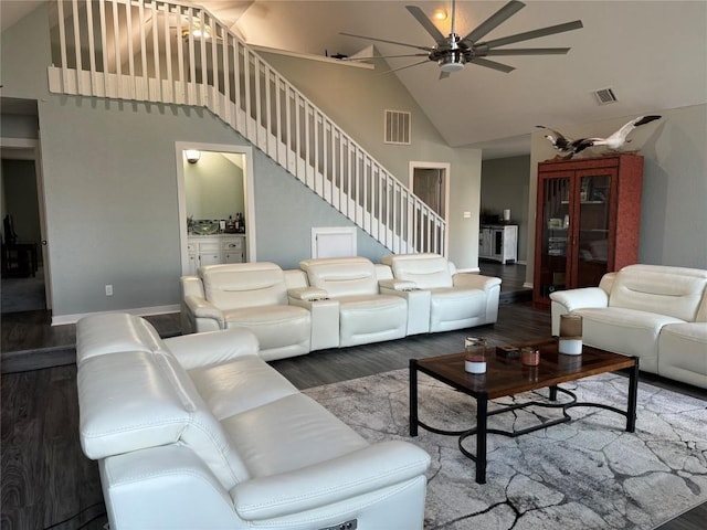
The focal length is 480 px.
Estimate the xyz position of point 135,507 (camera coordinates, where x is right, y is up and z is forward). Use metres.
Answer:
(-0.54, -0.60, 1.18)

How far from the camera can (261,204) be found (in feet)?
20.6

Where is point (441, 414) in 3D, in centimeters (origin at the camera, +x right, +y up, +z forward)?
(59, -100, 321)

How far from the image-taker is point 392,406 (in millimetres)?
3344

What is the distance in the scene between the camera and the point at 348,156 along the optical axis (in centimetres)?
693

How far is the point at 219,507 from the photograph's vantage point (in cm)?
130

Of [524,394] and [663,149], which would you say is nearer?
[524,394]

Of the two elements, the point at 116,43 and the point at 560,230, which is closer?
the point at 116,43

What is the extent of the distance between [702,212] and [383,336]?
3.75m

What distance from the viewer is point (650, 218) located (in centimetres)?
574

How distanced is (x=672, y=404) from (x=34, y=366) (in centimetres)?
516

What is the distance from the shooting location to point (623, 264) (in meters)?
5.62

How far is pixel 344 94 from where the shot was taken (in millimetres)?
7758

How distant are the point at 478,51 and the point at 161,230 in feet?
13.4

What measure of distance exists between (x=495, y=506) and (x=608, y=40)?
4.91m

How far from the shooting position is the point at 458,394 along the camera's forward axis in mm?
3545

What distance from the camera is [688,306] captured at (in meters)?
4.09

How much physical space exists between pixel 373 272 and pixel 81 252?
329 cm

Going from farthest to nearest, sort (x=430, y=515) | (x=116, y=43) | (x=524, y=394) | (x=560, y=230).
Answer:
(x=560, y=230) → (x=116, y=43) → (x=524, y=394) → (x=430, y=515)

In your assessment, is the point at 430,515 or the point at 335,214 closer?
the point at 430,515

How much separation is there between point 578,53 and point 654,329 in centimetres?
328

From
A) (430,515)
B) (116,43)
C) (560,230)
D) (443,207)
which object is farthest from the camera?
(443,207)

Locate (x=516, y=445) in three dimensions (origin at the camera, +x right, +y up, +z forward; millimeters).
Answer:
(956, -1060, 2807)
